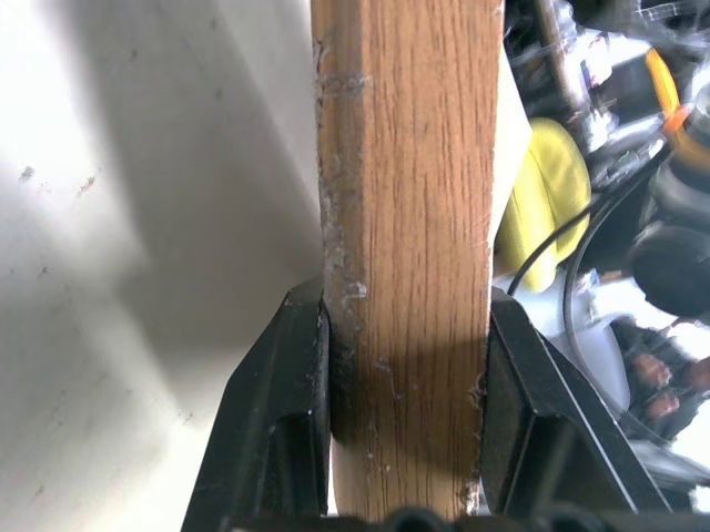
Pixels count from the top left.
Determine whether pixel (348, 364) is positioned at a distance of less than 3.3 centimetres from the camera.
no
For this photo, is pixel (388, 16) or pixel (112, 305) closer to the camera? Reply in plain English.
Going with pixel (388, 16).
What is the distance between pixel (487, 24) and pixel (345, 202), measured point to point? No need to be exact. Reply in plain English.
My estimate is 3 centimetres.
